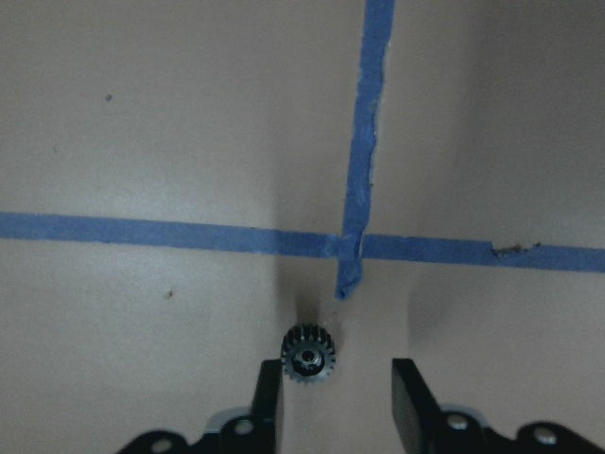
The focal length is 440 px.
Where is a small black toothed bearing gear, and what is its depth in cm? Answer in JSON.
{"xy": [307, 345], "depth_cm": 16.9}
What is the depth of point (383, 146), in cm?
16.3
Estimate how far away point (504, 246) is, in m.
0.174
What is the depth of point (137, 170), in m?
0.163
